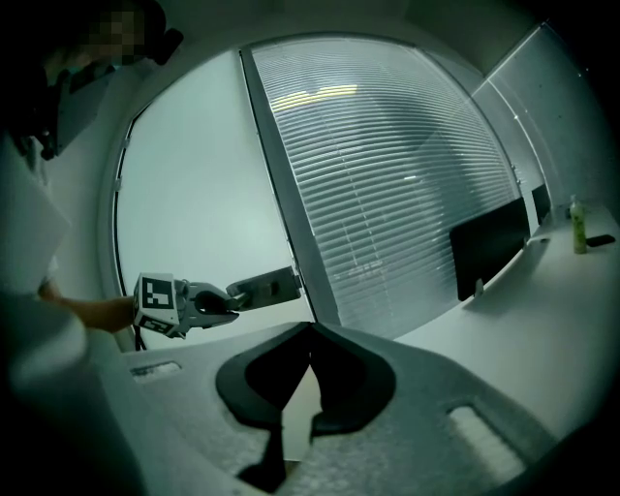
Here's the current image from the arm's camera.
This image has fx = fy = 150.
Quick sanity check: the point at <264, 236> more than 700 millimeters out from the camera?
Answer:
No.
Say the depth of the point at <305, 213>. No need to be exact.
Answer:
355 millimeters.
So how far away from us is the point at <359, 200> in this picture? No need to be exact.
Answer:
367 millimeters.
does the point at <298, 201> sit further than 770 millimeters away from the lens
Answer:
No.
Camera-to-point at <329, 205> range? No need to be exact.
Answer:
368 millimeters.
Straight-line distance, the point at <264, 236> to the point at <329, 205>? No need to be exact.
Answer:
188 millimeters.
